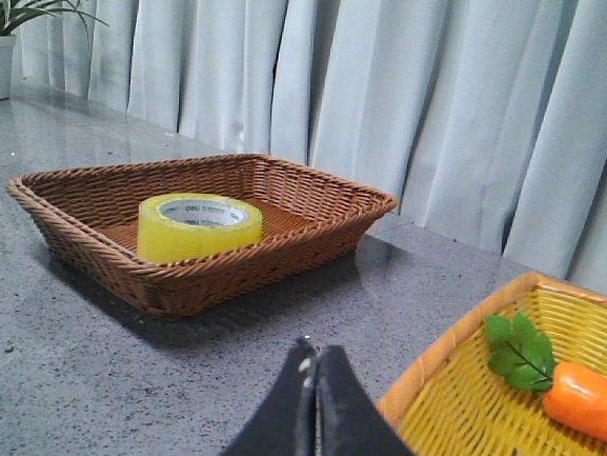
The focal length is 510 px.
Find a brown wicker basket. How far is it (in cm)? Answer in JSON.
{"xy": [317, 213], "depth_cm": 64.0}
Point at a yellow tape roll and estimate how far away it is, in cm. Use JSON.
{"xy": [181, 225], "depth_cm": 42.6}
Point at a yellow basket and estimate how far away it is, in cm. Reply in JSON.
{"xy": [483, 432], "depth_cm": 32.1}
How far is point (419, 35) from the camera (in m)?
0.675
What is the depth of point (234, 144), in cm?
95.6
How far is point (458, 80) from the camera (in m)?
0.636
